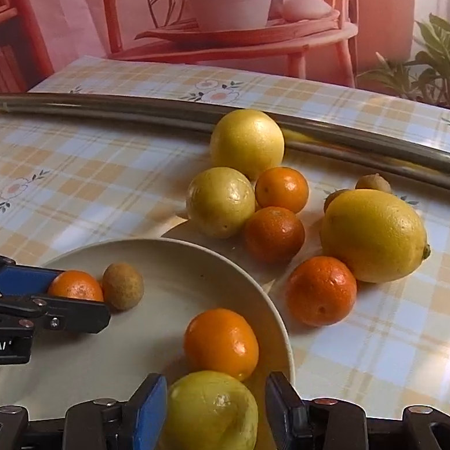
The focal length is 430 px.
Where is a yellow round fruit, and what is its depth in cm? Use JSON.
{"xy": [246, 141], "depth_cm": 29.4}
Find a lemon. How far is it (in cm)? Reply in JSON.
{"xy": [369, 229], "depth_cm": 22.2}
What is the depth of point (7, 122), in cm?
49.5
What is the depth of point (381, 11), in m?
0.613
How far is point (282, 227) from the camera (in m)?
0.260
